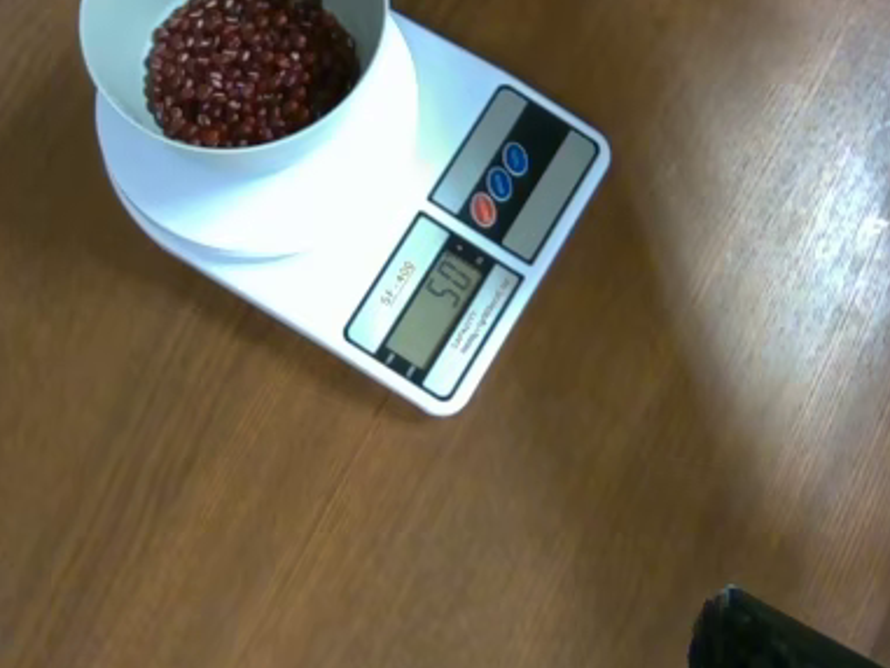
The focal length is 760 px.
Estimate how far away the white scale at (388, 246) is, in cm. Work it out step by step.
Physical span ≈ 15.2 cm
Edges: (250, 302), (419, 28)
Span in the image = √((419 − 250)² + (302 − 28)²) = 322 px
Distance = focal length × physical span / span in the image = 760 × 15.2 / 322 = 35.9 cm
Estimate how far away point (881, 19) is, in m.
0.38
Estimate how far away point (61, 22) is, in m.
0.39
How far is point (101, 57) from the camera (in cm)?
29.8
